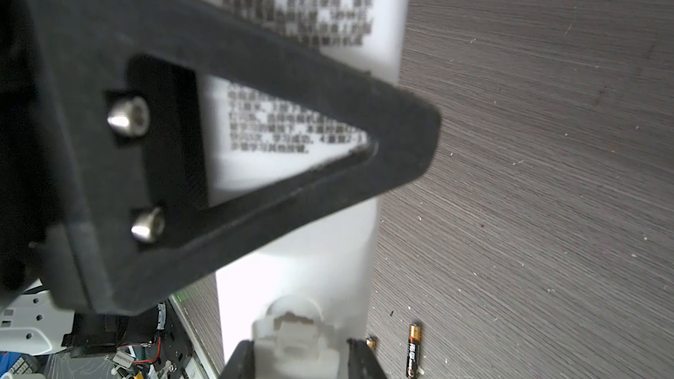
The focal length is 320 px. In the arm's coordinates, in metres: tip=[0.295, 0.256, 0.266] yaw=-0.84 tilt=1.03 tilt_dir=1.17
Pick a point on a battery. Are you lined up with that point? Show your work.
Battery: at (416, 327)
Going straight down, the gripper lands at: (302, 356)
Offset right in the picture: about -0.043 m (measured in the arm's xy plane; from this camera angle, the point appears right of the landing spot)
Offset up in the picture: about 0.005 m
Picture right, in the arm's axes = (cos(yaw), sin(yaw)) = (cos(-0.84), sin(-0.84)) = (0.667, -0.745)
Picture up, in the arm's axes = (-sin(yaw), cos(yaw)) = (0.745, 0.667)
Move = offset right * picture right + offset up * picture up = -0.043 * (0.667, -0.745) + 0.005 * (0.745, 0.667) = (-0.025, 0.035) m
Target = tip + move = (0.295, 0.256) + (-0.025, 0.035) = (0.270, 0.291) m
Length of the move = sqrt((-0.025)^2 + 0.035^2) = 0.043 m
Lined up (within 0.02 m)? 0.043 >= 0.02, so no
